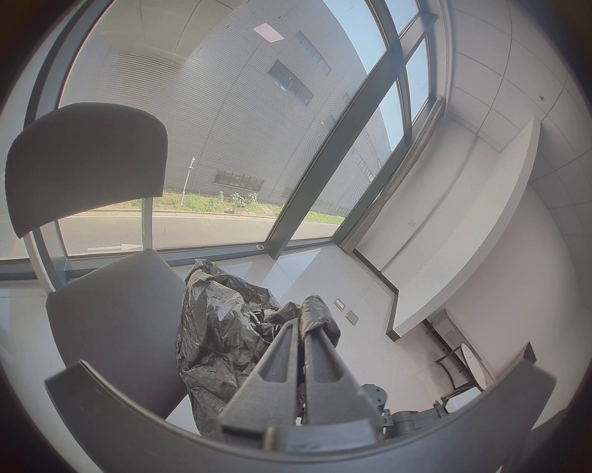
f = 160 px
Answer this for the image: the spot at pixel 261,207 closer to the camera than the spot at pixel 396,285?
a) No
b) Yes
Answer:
b)
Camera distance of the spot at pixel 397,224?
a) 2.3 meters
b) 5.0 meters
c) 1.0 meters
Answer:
a)
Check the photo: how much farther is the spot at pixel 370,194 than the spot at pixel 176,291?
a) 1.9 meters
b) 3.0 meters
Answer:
a)
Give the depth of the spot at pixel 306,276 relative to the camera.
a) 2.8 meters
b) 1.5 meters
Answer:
b)
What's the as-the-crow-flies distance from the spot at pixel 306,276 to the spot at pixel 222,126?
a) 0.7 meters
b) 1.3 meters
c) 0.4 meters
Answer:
b)
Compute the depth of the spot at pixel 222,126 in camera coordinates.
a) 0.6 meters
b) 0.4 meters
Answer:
a)
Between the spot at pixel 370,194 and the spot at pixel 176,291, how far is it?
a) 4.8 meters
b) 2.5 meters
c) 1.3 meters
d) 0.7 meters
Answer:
b)
